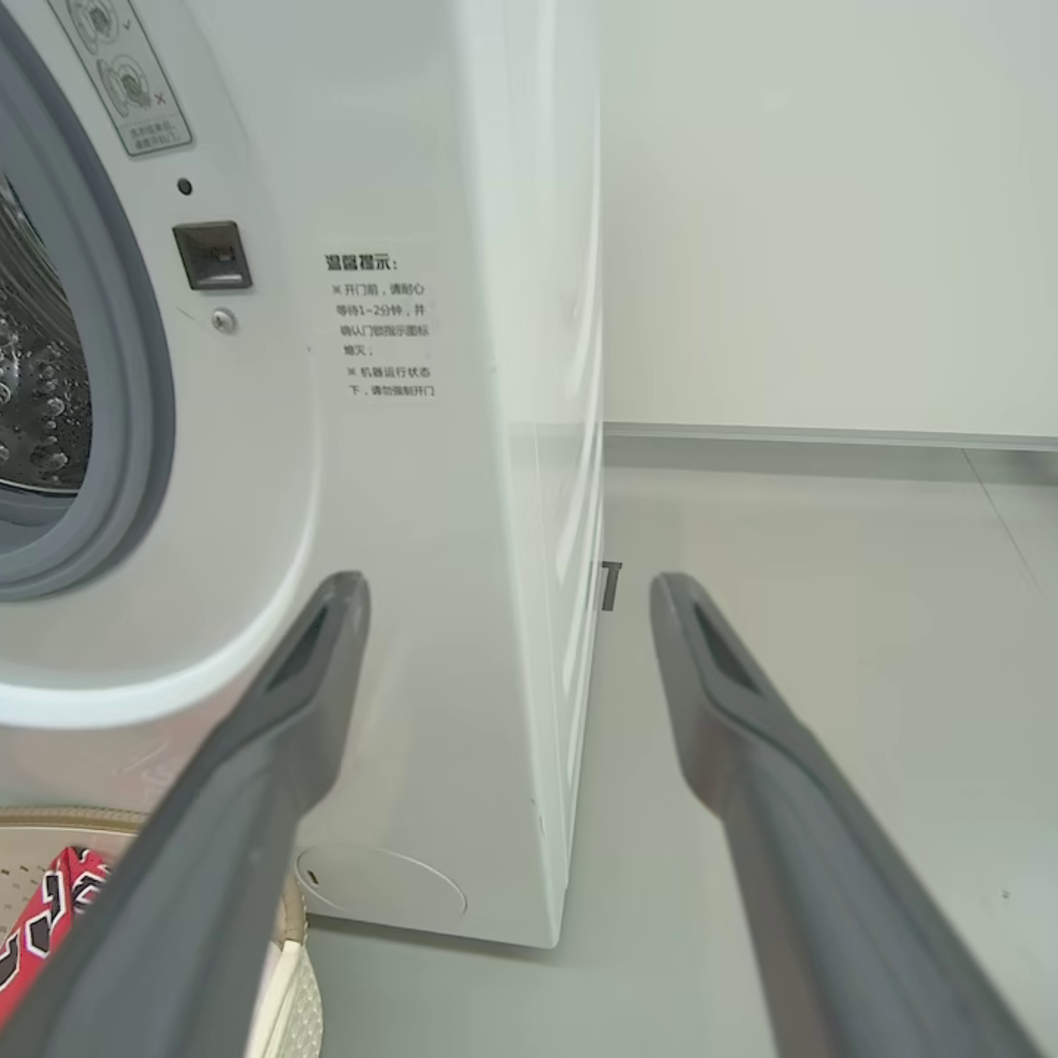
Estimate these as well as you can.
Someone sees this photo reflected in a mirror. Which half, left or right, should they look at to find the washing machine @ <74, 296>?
right

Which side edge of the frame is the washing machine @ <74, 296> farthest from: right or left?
right

